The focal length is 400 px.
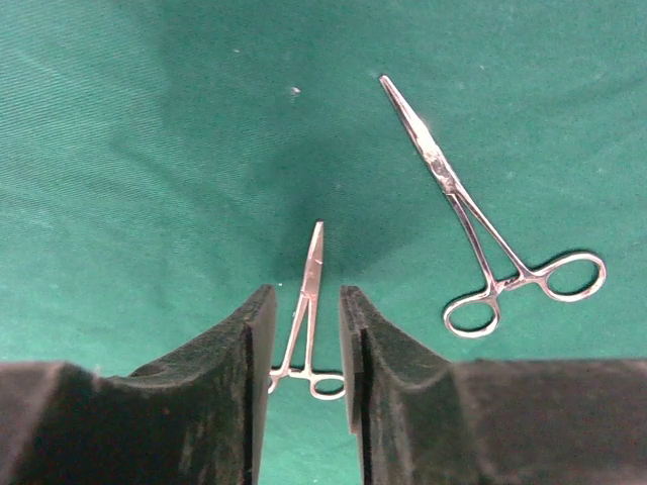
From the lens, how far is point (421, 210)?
0.137m

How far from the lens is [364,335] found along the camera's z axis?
0.093 m

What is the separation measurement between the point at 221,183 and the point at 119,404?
9.7cm

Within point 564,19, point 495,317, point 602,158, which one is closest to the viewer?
point 564,19

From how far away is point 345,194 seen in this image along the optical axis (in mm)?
132

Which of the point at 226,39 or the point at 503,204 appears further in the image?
the point at 503,204

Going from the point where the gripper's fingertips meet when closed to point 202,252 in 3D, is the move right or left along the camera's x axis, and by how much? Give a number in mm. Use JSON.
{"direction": "left", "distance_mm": 39}

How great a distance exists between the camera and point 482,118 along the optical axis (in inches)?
4.51

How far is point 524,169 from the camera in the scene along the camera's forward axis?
0.126 meters

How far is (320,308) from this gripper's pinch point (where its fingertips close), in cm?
2.6

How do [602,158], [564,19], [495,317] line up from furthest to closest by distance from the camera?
[495,317] > [602,158] > [564,19]

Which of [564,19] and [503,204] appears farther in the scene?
[503,204]

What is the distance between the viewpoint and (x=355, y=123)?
11.5 cm

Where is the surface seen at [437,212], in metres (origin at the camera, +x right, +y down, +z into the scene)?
(0.039, -0.011, 0.137)

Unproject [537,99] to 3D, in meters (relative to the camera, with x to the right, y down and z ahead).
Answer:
(0.060, -0.041, 0.111)

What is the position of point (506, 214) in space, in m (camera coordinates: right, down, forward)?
(0.063, -0.010, 0.138)

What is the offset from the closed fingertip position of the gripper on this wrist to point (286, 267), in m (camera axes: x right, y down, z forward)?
(-0.008, -0.009, 0.006)

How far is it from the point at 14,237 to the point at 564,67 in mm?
187

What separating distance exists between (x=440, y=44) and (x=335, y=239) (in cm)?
7.1

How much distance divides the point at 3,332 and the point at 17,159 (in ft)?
0.350

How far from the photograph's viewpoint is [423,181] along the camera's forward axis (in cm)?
12.9

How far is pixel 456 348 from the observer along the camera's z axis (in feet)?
0.631

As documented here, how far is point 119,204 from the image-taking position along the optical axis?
13.4 centimetres

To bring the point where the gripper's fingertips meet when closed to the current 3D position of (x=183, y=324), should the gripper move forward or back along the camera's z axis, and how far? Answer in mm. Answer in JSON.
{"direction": "forward", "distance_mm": 30}

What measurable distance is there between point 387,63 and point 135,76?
67mm

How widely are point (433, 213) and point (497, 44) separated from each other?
0.055 m
